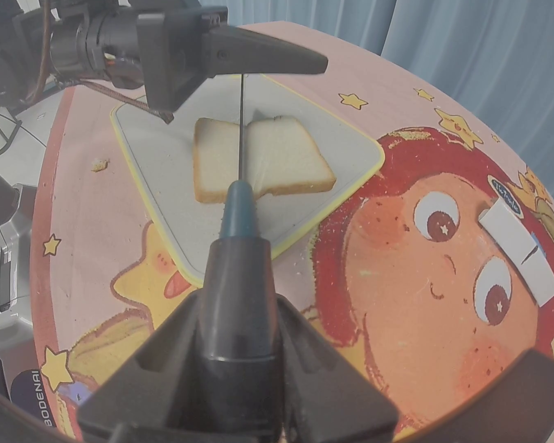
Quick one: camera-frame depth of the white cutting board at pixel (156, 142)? 0.165 m
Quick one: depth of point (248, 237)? 0.070 m
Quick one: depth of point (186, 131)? 0.174 m
